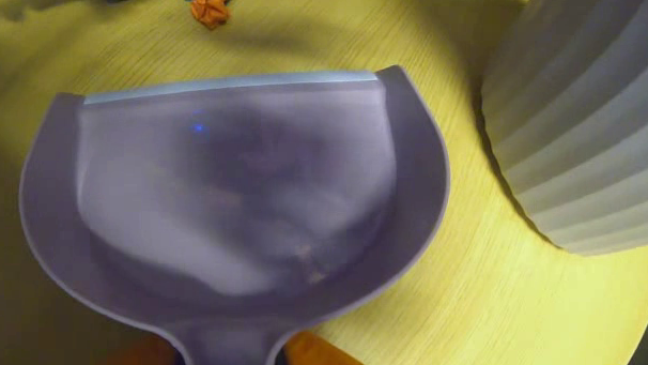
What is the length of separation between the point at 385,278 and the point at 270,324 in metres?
0.05

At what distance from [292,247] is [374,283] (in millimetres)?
49

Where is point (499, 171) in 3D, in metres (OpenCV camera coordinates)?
(0.120, -0.007, 0.208)

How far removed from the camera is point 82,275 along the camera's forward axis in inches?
4.63

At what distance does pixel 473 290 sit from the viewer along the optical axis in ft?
0.58

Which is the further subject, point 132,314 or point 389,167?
point 389,167

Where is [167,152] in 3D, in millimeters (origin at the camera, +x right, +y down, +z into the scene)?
(-83, -18, 167)

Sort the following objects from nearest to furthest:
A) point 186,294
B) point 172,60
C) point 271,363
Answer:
point 271,363 < point 186,294 < point 172,60

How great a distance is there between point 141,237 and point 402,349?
154mm

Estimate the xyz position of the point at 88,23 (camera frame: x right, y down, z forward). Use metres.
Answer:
(-0.195, -0.163, 0.216)

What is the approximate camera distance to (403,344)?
16.3 cm

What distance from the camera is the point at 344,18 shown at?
242mm

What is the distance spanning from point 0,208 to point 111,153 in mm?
107

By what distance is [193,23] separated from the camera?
225mm

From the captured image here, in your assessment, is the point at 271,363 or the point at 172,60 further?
the point at 172,60

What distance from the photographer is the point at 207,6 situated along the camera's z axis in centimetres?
21.9

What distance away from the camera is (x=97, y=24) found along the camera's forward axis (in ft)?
0.71

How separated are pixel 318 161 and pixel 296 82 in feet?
0.16

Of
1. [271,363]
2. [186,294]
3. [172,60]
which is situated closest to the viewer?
[271,363]

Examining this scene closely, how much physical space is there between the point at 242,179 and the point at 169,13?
0.18 meters

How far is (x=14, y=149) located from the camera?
0.555ft

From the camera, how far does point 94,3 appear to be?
0.736ft
